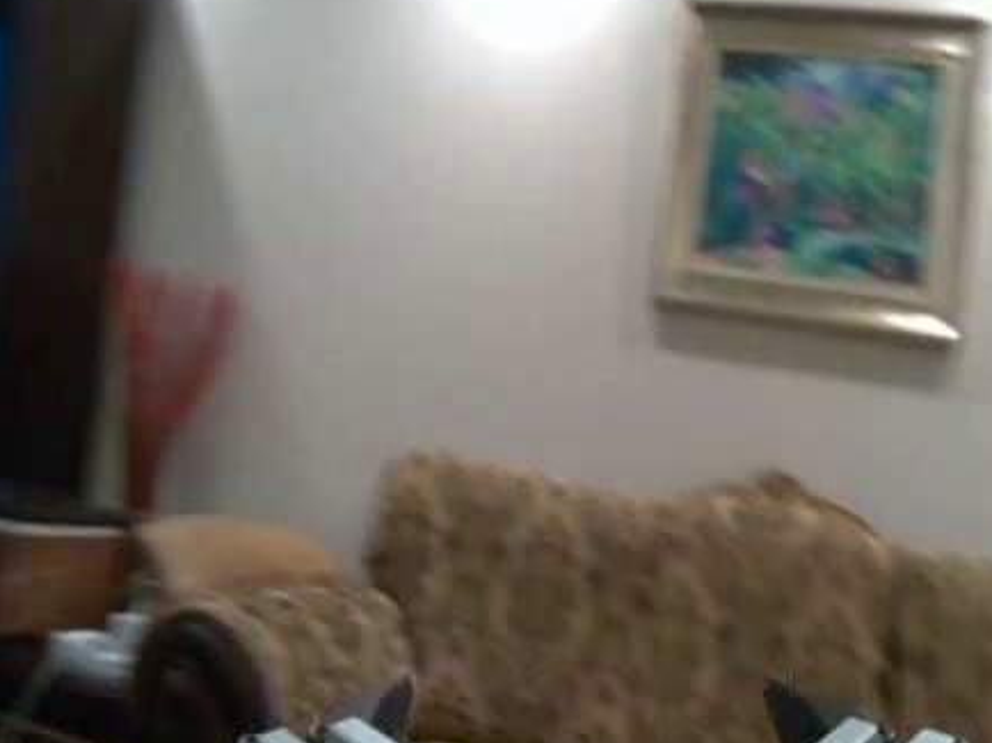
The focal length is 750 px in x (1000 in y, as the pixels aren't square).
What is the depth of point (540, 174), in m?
2.21
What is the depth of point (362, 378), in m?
2.29
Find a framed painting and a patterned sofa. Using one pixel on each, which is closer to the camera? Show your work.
Framed painting: pixel (824, 170), depth ≈ 202.6 cm
Patterned sofa: pixel (728, 602), depth ≈ 171.3 cm
Depths: 171.3 < 202.6
Closer to the camera: patterned sofa
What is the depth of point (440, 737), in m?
1.73
